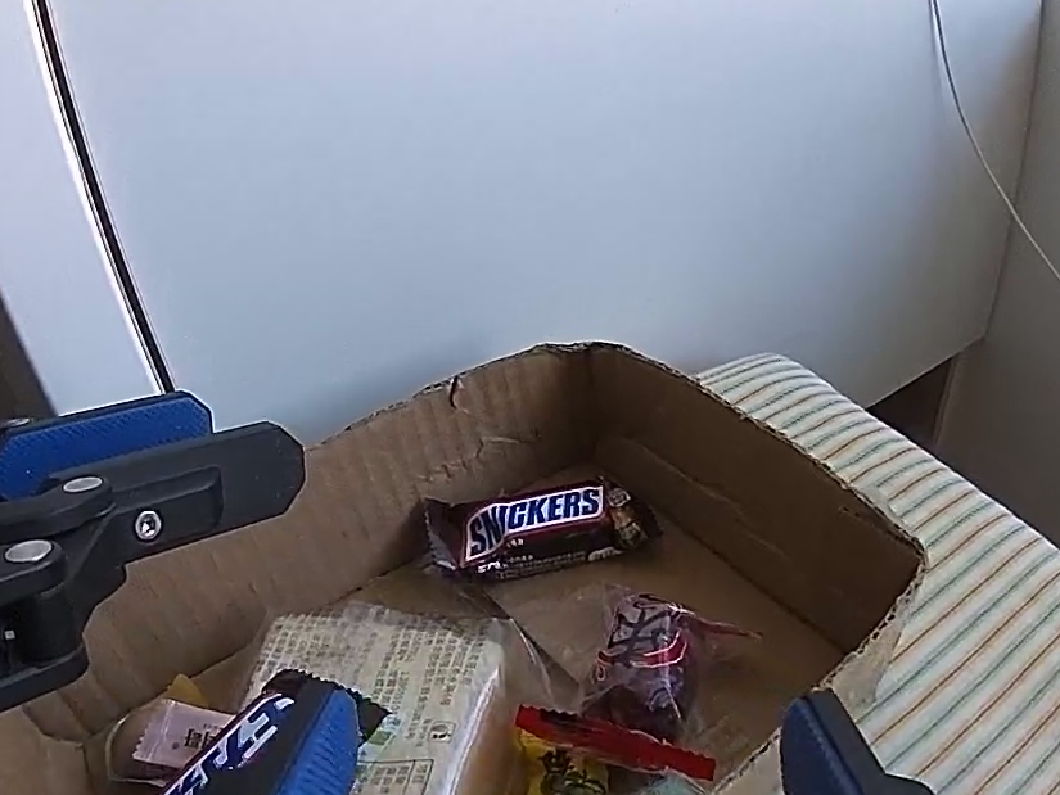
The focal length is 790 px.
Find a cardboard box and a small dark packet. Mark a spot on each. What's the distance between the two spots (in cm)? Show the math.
Cardboard box: pixel (774, 547), depth ~ 26.5 cm
Small dark packet: pixel (573, 524), depth ~ 27.7 cm
Gap in the image plane ~ 6.9 cm
Depth gap = 27.7 - 26.5 = 1.2 cm
Total distance = sqrt(gap in the image plane**2 + depth gap**2) = sqrt(6.9**2 + 1.2**2) = 7.0 cm
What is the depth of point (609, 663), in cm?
20.9
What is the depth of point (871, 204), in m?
0.435
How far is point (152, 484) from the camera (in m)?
0.123
